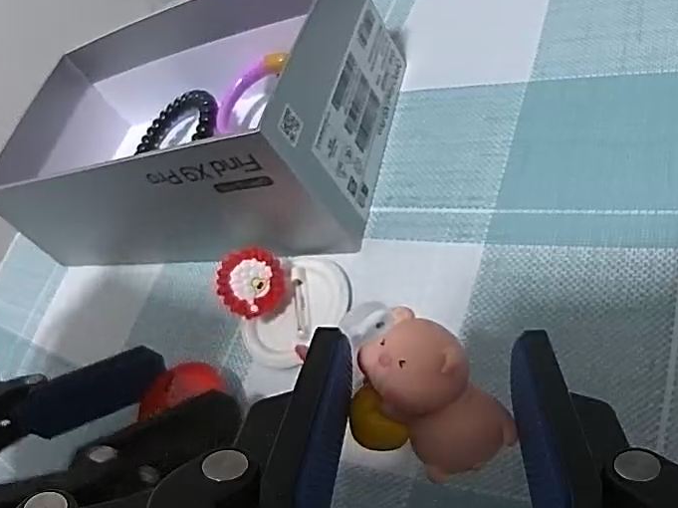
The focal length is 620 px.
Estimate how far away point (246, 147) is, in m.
0.171
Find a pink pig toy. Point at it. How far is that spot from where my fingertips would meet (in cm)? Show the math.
Where the fingertips would meet: pixel (436, 356), depth ≈ 12.9 cm
Pink pig toy: pixel (414, 361), depth ≈ 11.1 cm
Forward = object depth - fingertip depth = 11.1 - 12.9 = -1.8 cm
Right of the fingertips ≈ -0.4 cm
Down from the fingertips ≈ -0.4 cm
Total distance = √(forward² + right² + down²) = √((-1.8)² + (-0.4)² + (-0.4)²) = 1.9 cm
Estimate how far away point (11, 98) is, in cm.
90.3
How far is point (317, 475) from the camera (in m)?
0.081
